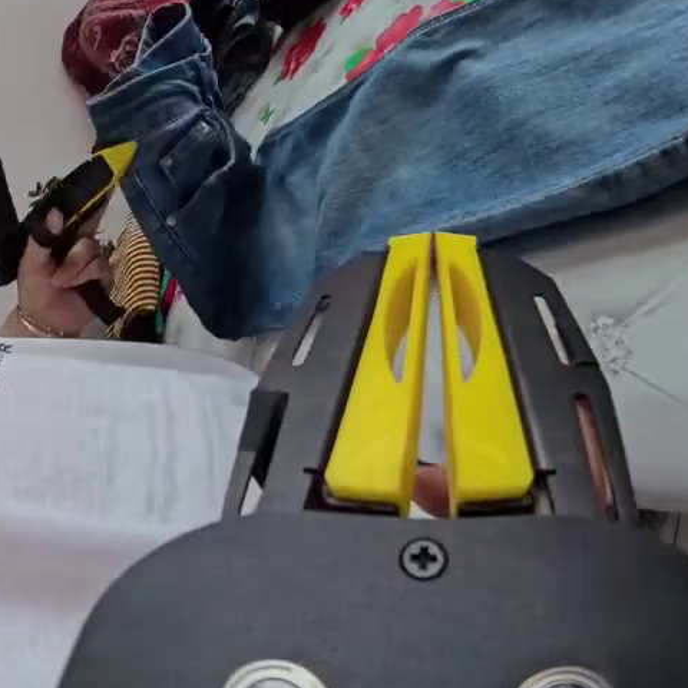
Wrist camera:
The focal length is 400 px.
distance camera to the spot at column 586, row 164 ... 188mm
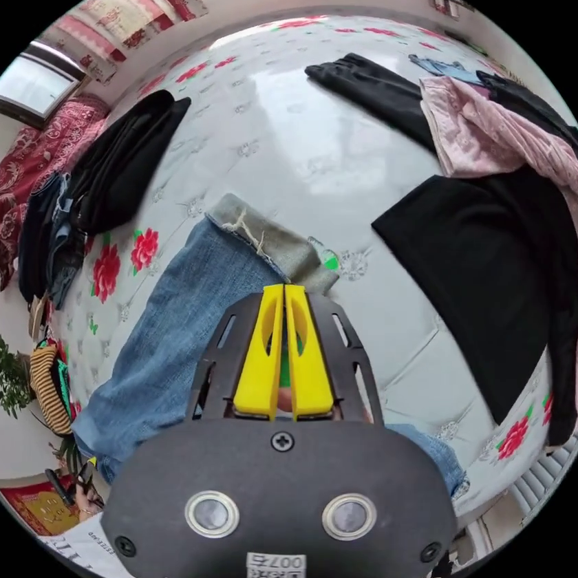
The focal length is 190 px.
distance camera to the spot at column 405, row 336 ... 197mm
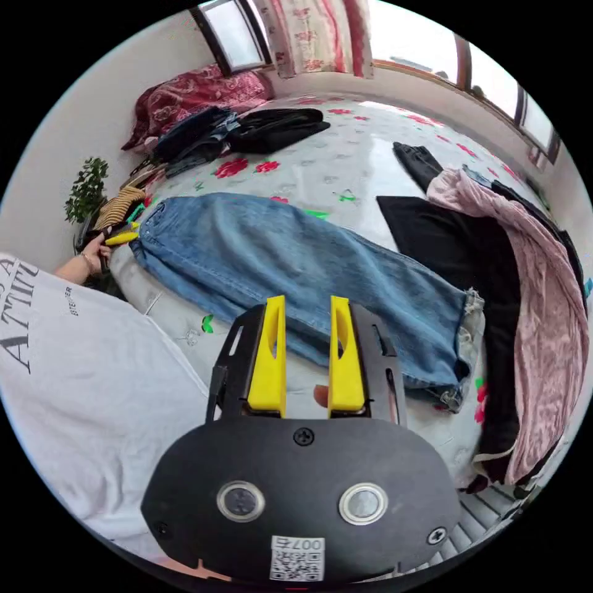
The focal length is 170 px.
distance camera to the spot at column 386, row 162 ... 430mm
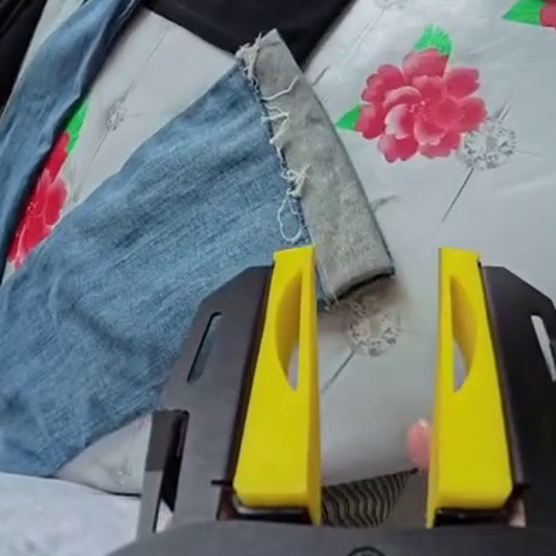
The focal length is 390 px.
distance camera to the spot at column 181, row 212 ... 333mm
